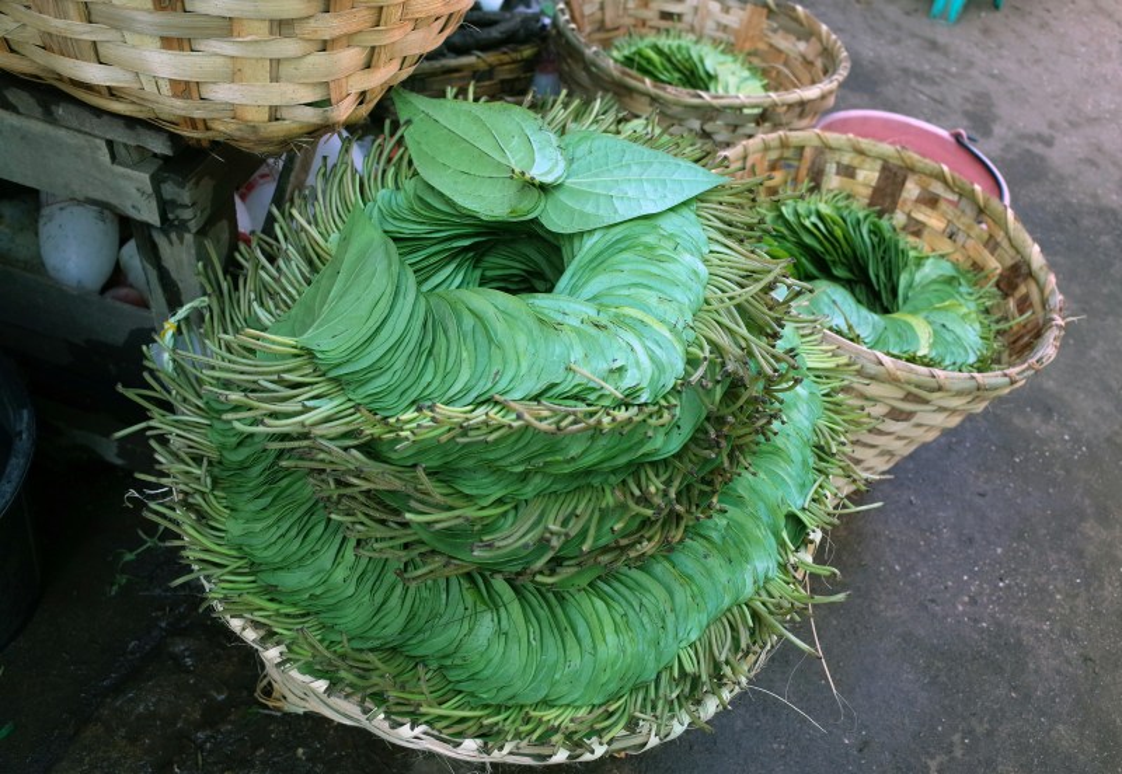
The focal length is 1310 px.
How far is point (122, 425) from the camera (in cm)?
145.2
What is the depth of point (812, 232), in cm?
162.9
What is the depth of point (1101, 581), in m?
1.703
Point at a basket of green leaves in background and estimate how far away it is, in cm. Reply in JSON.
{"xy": [908, 279], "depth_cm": 163.6}
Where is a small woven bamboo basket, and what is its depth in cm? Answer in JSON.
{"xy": [938, 232], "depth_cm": 173.1}
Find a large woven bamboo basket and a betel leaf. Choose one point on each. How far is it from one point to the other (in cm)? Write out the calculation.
Large woven bamboo basket: at (429, 741), depth ≈ 106.4 cm
Betel leaf: at (617, 182), depth ≈ 107.0 cm
Difference in the image plane ≈ 47.8 cm
Depth difference = 107.0 - 106.4 = 0.6 cm
Total distance = √(difference in the image plane² + depth difference²) = √(47.8² + 0.6²) = 47.8 cm
